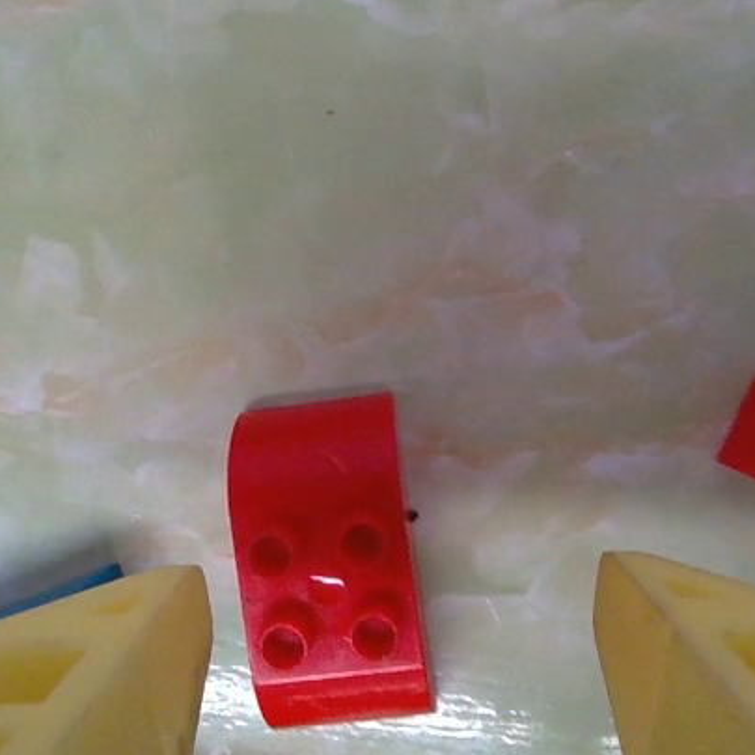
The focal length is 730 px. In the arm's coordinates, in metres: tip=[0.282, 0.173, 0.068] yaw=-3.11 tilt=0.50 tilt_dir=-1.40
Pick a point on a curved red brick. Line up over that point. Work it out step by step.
Curved red brick: at (329, 576)
Where the gripper would land: (416, 525)
Error right in the image ≈ -0.016 m
Error up in the image ≈ -0.008 m
Image right, in the arm's axes = (cos(yaw), sin(yaw)) = (cos(-3.11), sin(-3.11)) = (-1.000, -0.032)
Image up, in the arm's axes = (-sin(yaw), cos(yaw)) = (0.032, -1.000)
Move = error right × image right + error up × image up = -0.016 × (-1.000, -0.032) + (-0.008) × (0.032, -1.000) = (0.016, 0.009) m
Target = tip + move = (0.282, 0.173) + (0.016, 0.009) = (0.298, 0.182) m
Length of the move = √(0.016² + 0.009²) = 0.018 m
Already lined up (within 0.02 m)? 0.018 < 0.02, so yes
